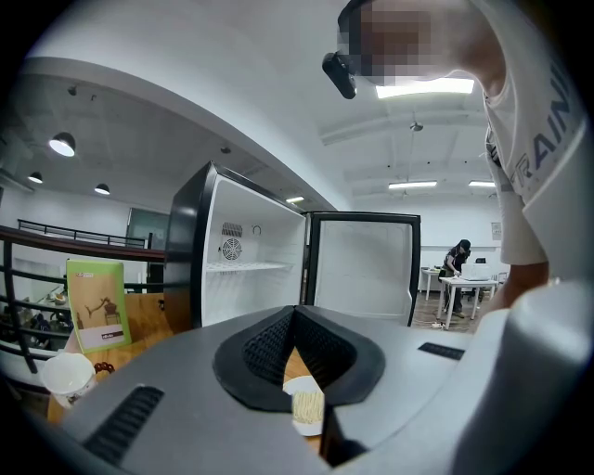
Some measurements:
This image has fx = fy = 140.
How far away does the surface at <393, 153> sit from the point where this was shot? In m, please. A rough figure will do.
2.69 m.
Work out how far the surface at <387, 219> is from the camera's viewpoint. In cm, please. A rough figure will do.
44 cm.
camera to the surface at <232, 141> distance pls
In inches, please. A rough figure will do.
49 in.
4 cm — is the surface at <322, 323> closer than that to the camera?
No.
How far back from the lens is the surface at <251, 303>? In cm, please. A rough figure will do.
58 cm.
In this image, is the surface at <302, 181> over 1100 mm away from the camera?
Yes.
